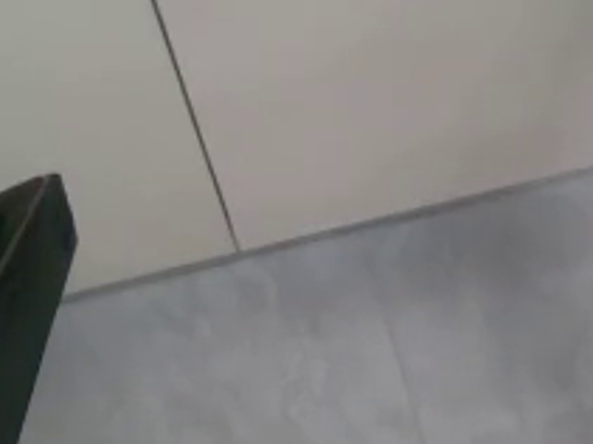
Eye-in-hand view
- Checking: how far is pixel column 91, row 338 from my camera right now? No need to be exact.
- 904 mm
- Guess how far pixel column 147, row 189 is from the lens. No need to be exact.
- 690 mm
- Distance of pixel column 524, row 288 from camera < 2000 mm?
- yes
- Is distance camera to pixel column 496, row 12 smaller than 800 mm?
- yes
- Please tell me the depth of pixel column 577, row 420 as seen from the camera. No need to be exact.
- 828 mm
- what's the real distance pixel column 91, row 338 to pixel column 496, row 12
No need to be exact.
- 516 mm
